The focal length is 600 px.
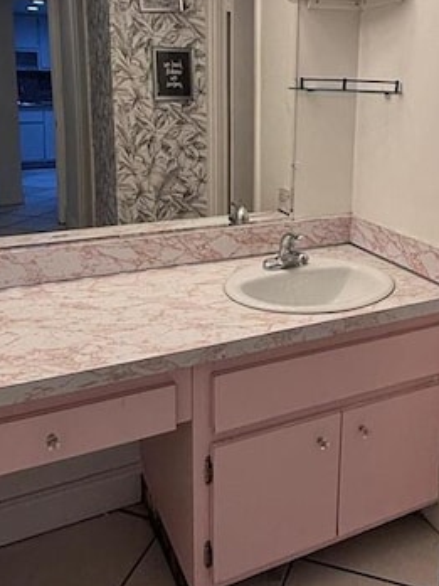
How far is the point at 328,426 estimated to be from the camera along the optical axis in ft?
5.52

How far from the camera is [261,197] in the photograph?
2.04m

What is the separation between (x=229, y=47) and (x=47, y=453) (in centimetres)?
126

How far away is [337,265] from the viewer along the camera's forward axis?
194 cm

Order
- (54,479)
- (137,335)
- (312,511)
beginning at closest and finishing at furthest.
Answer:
(137,335) < (312,511) < (54,479)

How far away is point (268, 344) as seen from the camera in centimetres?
148

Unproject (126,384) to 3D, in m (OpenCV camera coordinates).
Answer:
(-0.20, 0.19, 1.43)

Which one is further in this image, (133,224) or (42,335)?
(133,224)

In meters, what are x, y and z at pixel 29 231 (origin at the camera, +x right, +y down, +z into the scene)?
(-0.54, -0.19, 1.78)

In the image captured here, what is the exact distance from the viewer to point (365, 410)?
1.72 meters

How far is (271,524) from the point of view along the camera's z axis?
1.72 m

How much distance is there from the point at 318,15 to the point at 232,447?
138cm

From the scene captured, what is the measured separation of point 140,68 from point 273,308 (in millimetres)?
828

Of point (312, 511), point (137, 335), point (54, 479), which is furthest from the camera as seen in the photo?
point (54, 479)

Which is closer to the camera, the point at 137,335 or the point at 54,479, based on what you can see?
the point at 137,335

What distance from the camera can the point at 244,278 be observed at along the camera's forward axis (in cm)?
182

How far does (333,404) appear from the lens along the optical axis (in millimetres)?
1670

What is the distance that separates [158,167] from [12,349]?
74cm

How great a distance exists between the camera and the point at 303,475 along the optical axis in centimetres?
170

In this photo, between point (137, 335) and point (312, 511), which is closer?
point (137, 335)

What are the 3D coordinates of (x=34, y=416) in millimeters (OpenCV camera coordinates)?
(-379, 241, 1372)

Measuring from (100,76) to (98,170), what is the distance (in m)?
0.28

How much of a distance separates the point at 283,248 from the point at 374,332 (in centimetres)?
42
